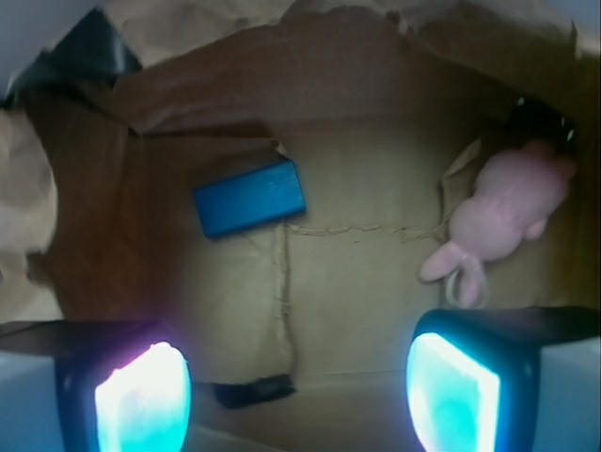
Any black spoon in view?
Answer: No.
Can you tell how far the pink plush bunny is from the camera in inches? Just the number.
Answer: 6.6
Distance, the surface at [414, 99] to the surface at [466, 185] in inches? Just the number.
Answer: 2.6
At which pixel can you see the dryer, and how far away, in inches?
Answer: No dryer visible.
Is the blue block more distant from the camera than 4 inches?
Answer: Yes.
